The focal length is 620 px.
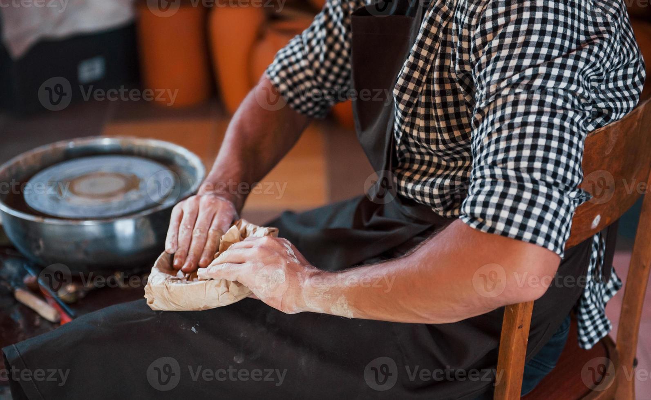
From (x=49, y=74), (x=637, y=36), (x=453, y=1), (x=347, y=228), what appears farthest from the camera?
(x=49, y=74)

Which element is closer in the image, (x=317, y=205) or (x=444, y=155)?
(x=444, y=155)

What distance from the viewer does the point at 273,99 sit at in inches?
48.1

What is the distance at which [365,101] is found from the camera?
3.44 feet

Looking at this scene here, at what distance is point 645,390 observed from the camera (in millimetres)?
1487

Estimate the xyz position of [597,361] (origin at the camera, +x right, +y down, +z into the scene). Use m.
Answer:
(0.44, 0.26, 1.00)

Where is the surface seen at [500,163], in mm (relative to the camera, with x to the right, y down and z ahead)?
(193, -40, 683)

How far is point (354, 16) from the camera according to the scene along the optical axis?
0.99 m

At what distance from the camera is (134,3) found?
9.95ft

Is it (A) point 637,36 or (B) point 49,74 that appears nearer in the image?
(A) point 637,36

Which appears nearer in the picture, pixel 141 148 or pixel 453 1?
pixel 453 1

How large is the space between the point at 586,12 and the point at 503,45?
113 mm

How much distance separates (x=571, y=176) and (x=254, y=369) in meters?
0.46

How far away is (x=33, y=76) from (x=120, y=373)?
8.22 ft

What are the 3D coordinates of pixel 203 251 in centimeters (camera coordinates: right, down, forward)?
(-19, 8, 97)

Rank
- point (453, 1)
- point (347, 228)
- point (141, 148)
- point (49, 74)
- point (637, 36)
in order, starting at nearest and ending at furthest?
point (453, 1)
point (347, 228)
point (141, 148)
point (637, 36)
point (49, 74)

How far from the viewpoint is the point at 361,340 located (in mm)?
846

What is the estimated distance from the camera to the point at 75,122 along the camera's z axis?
294 centimetres

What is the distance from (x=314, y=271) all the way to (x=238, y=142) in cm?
47

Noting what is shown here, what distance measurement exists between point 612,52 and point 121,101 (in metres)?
2.87

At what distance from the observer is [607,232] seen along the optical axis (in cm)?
101

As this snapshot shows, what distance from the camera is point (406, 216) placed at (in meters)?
0.98

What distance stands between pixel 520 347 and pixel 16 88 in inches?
110
